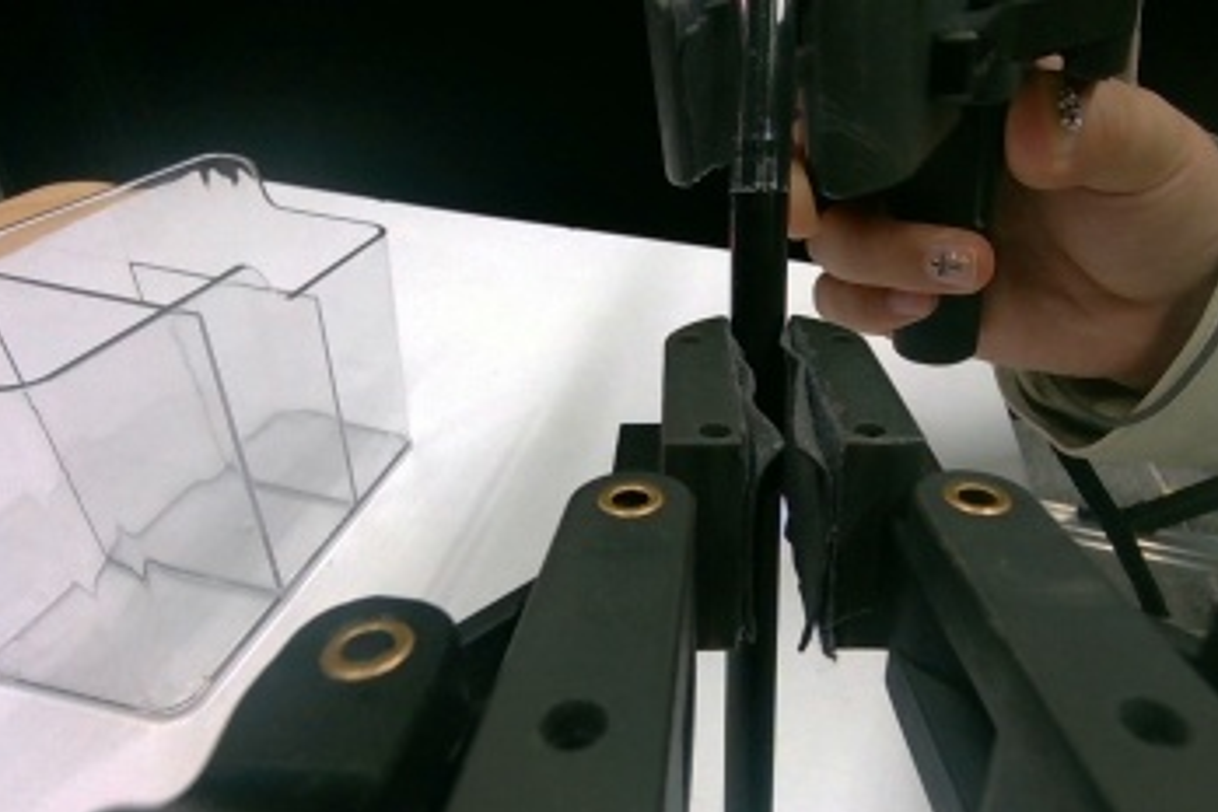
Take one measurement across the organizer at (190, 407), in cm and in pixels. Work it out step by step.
Real size ≈ 16.0 cm
Opposite edges: (187, 162), (187, 705)
Size in pixels = 705 - 162 = 543 px
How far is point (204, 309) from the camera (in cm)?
17.1
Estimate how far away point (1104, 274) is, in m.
0.20
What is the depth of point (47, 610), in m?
0.17
